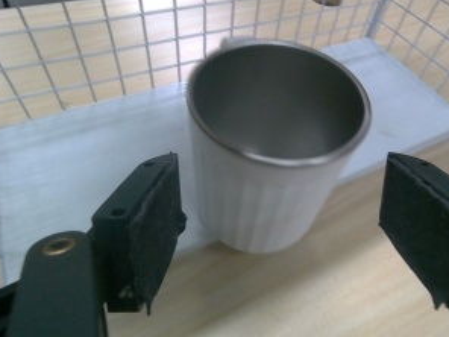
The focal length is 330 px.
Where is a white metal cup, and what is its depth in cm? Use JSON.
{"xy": [278, 102], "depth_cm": 19.8}
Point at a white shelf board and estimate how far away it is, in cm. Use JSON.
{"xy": [67, 155], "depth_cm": 23.9}
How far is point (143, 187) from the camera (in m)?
0.080
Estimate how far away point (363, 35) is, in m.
0.399
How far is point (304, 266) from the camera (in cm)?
22.4
